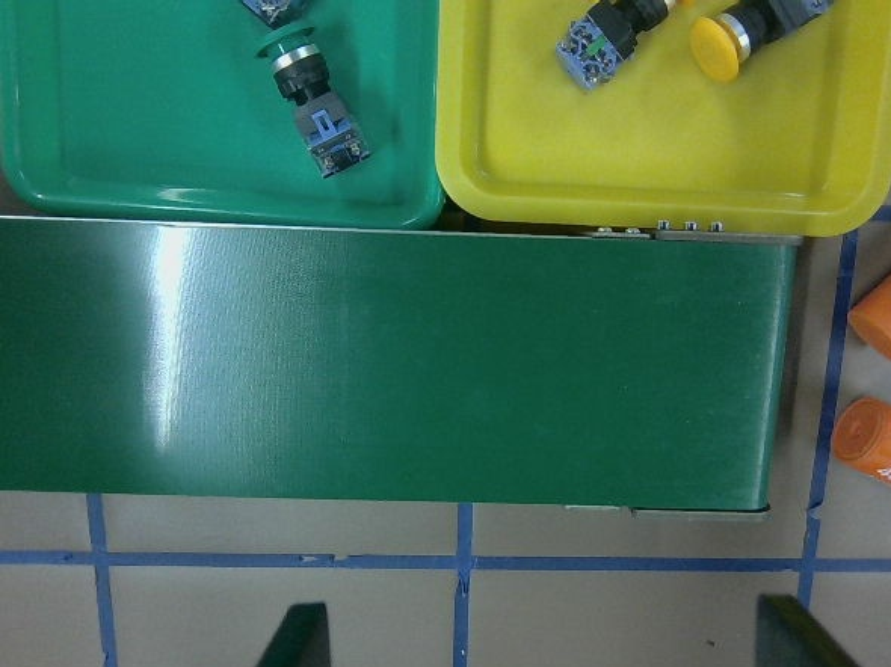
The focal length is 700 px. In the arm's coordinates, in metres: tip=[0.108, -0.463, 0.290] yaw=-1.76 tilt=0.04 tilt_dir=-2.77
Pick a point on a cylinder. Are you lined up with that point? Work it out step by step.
Cylinder: at (881, 441)
Where the gripper would land: (500, 408)
Offset right in the image ≈ 0.237 m
Offset up in the image ≈ -0.035 m
Image right, in the arm's axes = (cos(yaw), sin(yaw)) = (cos(-1.76), sin(-1.76)) = (-0.188, -0.982)
Image up, in the arm's axes = (-sin(yaw), cos(yaw)) = (0.982, -0.188)
Move = offset right × image right + offset up × image up = 0.237 × (-0.188, -0.982) + (-0.035) × (0.982, -0.188) = (-0.079, -0.226) m
Target = tip + move = (0.108, -0.463) + (-0.079, -0.226) = (0.029, -0.689) m
Distance to move = √((-0.079)² + (-0.226)²) = 0.239 m
Lined up (within 0.02 m)? 0.239 ≥ 0.02, so no
